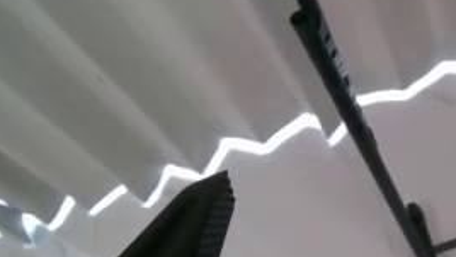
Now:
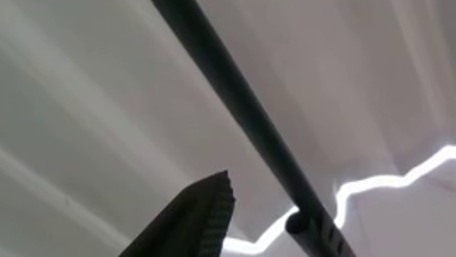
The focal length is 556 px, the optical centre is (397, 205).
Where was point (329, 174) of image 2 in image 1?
hidden
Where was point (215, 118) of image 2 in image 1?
[235, 10]
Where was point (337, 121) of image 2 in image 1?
[345, 25]
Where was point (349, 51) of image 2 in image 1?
out of view
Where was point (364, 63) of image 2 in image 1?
out of view
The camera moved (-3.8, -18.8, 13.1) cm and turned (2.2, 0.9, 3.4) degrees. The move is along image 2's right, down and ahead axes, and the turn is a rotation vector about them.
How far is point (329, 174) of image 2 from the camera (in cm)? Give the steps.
Same point in image 1: hidden, so can't triangulate
Depth ~ 131.7 cm
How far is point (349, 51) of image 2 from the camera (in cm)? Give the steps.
Same point in image 1: out of view, so can't triangulate
Depth ~ 105.0 cm
